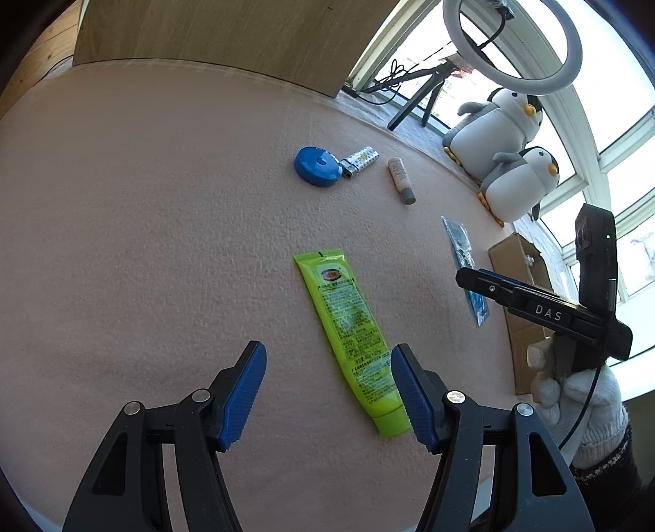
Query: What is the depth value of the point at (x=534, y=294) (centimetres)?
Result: 13.2 cm.
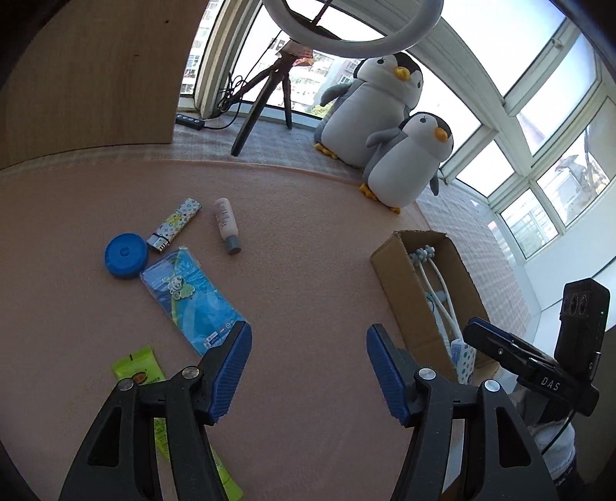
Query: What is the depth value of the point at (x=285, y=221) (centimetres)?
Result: 31.8 cm.
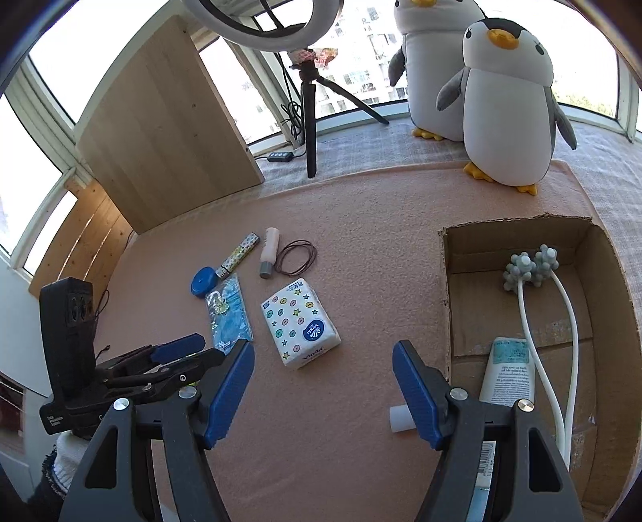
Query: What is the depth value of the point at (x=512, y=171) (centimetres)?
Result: 20.2 cm.
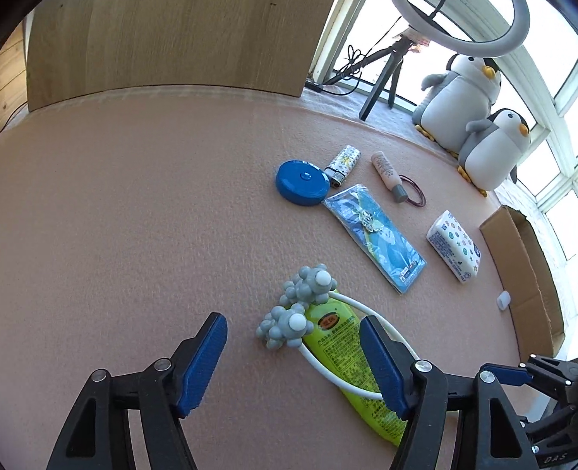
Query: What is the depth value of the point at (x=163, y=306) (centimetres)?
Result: 13.2 cm.
